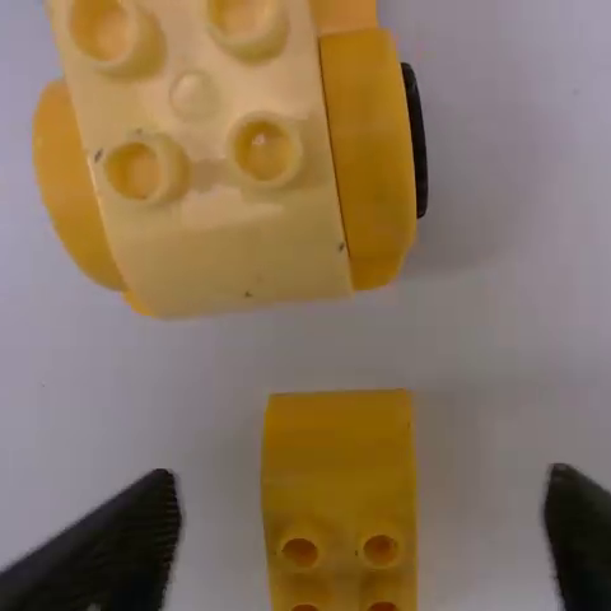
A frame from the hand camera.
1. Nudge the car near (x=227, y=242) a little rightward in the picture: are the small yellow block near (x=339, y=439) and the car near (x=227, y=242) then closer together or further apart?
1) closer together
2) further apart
1
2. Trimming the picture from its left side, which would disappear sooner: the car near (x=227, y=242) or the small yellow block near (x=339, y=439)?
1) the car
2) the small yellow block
1
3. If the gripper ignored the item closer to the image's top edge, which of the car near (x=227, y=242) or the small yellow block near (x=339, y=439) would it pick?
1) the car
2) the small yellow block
2
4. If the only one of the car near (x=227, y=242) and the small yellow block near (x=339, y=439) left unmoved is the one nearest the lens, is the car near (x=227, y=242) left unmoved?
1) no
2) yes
2
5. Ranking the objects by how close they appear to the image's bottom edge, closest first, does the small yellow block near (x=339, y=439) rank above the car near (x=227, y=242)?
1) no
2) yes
2
